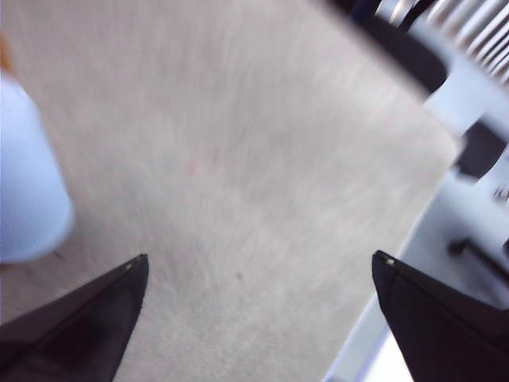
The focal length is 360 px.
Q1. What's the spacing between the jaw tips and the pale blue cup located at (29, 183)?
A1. 18.5cm

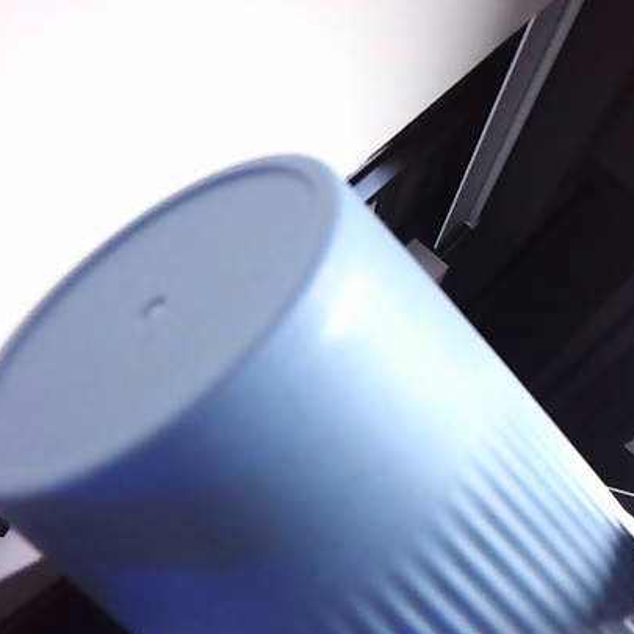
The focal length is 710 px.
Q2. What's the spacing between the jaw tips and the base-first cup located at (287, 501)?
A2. 5.6cm

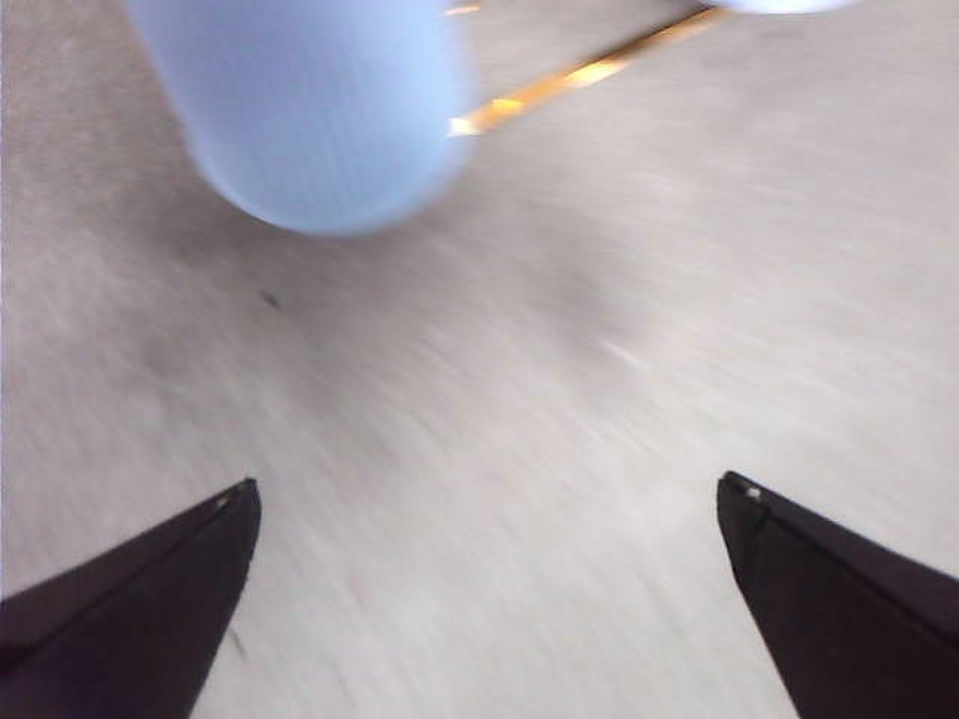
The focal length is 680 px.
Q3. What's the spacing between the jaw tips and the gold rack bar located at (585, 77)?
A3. 20.0cm

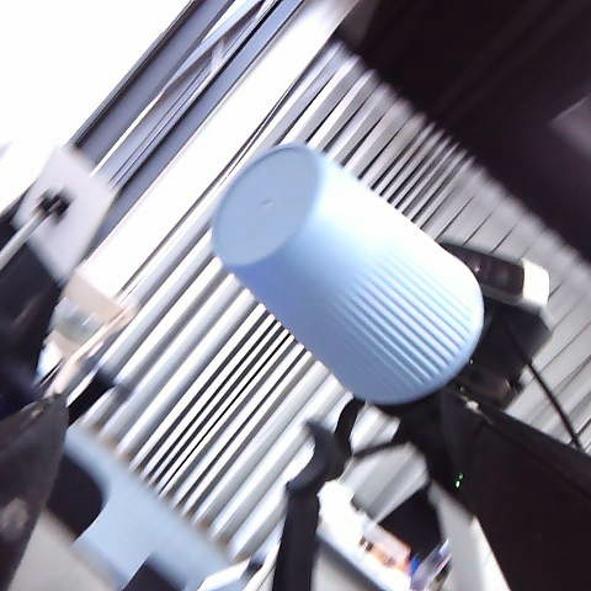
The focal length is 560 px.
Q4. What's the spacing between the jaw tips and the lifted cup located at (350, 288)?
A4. 17.3cm

